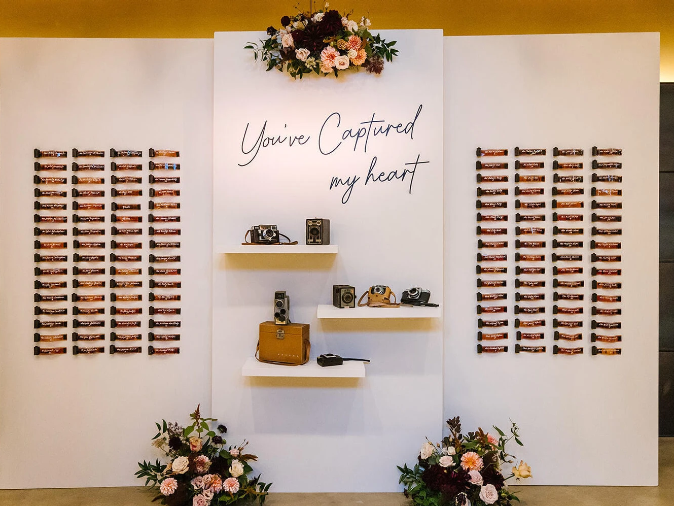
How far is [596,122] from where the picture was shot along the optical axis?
333 centimetres

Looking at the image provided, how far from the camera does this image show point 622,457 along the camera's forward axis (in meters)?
3.31

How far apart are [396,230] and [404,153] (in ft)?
1.72

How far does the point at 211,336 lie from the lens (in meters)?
3.35

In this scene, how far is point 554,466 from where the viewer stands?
3.31 meters

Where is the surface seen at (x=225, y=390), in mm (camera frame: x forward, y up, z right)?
(3222, -933, -758)

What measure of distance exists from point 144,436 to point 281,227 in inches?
68.8

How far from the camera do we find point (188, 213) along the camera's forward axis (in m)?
3.35

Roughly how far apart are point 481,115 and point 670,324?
8.29 feet

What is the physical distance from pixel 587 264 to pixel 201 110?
2924 mm

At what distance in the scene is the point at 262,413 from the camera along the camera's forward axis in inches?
127

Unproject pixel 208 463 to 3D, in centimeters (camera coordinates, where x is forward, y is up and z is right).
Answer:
(299, -133, -81)

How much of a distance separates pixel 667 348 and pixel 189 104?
435 cm

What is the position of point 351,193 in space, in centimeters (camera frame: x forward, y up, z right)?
(320, 40, 10)

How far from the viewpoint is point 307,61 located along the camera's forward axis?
123 inches

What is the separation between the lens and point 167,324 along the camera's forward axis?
3.32 meters

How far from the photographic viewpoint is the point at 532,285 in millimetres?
3316

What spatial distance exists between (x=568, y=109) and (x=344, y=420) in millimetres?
2665
